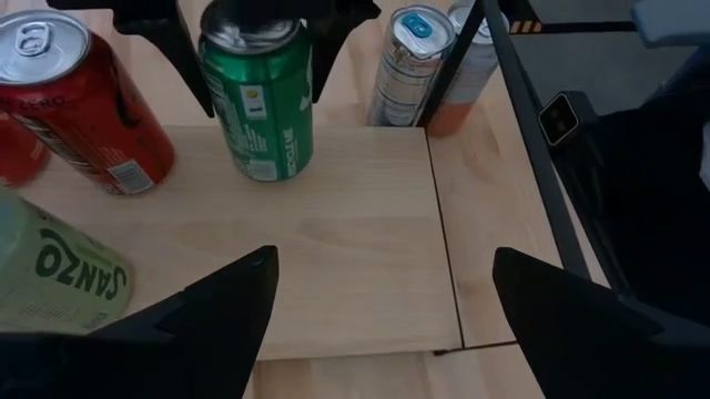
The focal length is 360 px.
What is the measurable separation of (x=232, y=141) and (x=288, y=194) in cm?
7.1

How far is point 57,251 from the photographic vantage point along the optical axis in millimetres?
183

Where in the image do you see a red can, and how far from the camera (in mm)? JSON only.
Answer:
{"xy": [83, 105], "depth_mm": 196}

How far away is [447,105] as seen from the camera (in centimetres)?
34.4

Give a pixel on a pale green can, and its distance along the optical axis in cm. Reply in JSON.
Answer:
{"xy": [50, 272], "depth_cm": 17.9}

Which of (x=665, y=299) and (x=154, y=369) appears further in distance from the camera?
(x=665, y=299)

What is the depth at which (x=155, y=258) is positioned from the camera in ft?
0.871

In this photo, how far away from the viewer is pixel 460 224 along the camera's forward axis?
35.5 cm

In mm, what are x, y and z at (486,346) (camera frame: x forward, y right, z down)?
(309, 111, 124)

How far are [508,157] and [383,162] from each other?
161 millimetres

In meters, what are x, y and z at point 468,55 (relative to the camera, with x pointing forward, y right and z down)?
(0.292, 0.091, -0.120)

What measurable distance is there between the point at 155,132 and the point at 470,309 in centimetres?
29.7

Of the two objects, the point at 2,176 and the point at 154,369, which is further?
the point at 2,176

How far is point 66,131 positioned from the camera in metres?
0.203

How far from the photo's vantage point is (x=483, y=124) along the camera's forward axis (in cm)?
41.1

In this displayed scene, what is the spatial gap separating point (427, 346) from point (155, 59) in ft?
1.348

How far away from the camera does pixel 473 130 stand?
0.406 meters

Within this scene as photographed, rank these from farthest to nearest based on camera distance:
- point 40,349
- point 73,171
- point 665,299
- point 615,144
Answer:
point 615,144
point 665,299
point 73,171
point 40,349

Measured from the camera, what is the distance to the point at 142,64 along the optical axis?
397mm
